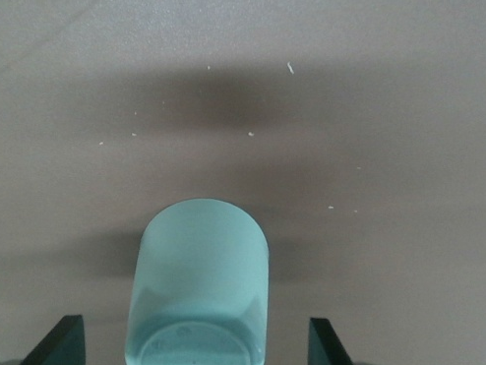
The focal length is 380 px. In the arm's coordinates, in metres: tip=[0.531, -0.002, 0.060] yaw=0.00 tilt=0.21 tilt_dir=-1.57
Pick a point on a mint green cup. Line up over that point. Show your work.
Mint green cup: at (196, 307)
Where the gripper would land: (200, 327)
Offset right in the image ≈ 0.000 m
Offset up in the image ≈ 0.021 m
Image right, in the arm's axes = (cos(yaw), sin(yaw)) = (cos(0.00), sin(0.00)) = (1.000, 0.000)
Image up, in the arm's axes = (-sin(yaw), cos(yaw)) = (0.000, 1.000)
Move = offset right × image right + offset up × image up = 0.000 × (1.000, 0.000) + 0.021 × (0.000, 1.000) = (0.000, 0.021) m
Goal = tip + move = (0.531, -0.002) + (0.000, 0.021) = (0.531, 0.019) m
Distance to move = √(0.000² + 0.021²) = 0.021 m
Lined up before moving (within 0.02 m)? 0.021 ≥ 0.02, so no
